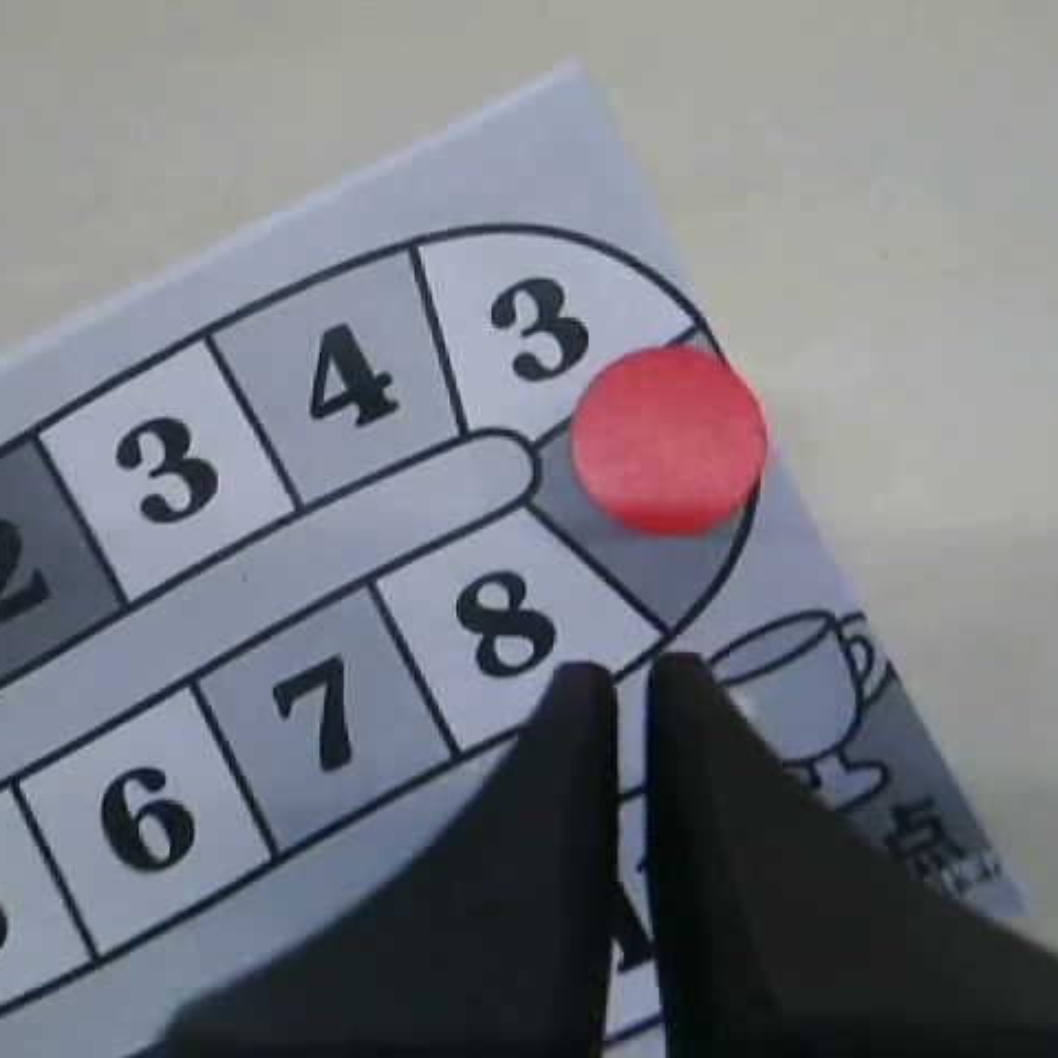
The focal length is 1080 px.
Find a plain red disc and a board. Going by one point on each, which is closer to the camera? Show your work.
Plain red disc: pixel (671, 441), depth ~ 18.5 cm
Board: pixel (170, 474), depth ~ 24.7 cm
Comparison: 18.5 < 24.7
Closer: plain red disc
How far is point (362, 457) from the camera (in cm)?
24.4
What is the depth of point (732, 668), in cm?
23.7
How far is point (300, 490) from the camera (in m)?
0.245
